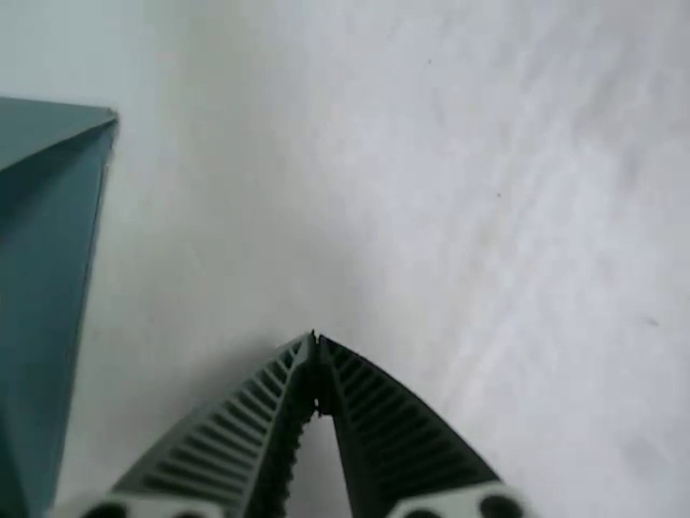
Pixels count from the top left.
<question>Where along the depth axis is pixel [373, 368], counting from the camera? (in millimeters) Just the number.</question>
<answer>111</answer>
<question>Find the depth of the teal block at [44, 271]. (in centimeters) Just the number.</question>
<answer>15.9</answer>
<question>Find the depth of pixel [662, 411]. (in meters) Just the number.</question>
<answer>0.120</answer>
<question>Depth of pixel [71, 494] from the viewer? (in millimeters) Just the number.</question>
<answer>163</answer>
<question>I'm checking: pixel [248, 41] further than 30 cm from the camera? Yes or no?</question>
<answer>no</answer>
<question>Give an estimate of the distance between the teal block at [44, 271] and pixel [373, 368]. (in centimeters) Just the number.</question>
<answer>11.7</answer>
